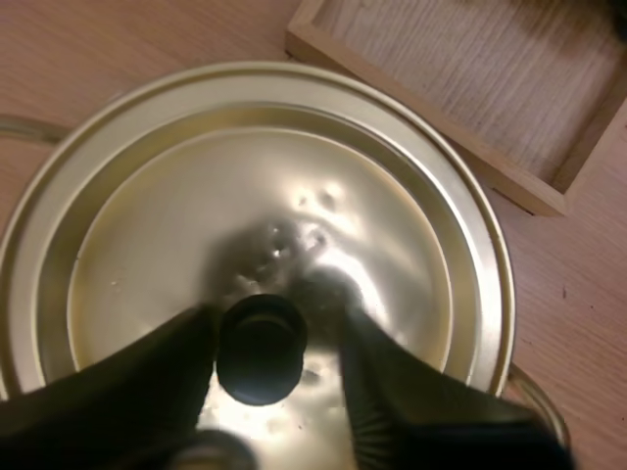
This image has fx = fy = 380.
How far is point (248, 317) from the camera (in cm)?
11.5
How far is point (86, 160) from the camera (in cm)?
11.5
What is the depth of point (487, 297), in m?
0.134
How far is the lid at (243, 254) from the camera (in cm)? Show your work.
Real size ≈ 16.4 cm
Opposite edges: (25, 194), (512, 330)
Size in the image = √((512 - 25)² + (330 - 194)²) = 506 px
Depth = focal length · real size / size in the image = 380 · 16.4 / 506 = 12.3 cm
